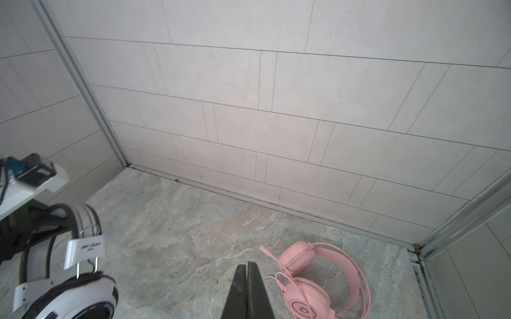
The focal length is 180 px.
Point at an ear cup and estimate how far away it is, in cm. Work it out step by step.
Location: (297, 257)
Edge pixels: (286, 266), (312, 244)
Apparent span = √((312 − 286)² + (266 − 244)²) = 34 px
Actual span ≈ 8.9 cm
Depth = focal length × actual span ÷ apparent span = 180 × 8.9 ÷ 34 = 47.1 cm
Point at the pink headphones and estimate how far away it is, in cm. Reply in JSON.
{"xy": [306, 298], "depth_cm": 37.6}
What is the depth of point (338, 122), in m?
0.44
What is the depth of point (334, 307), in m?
0.45
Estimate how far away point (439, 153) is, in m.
0.40
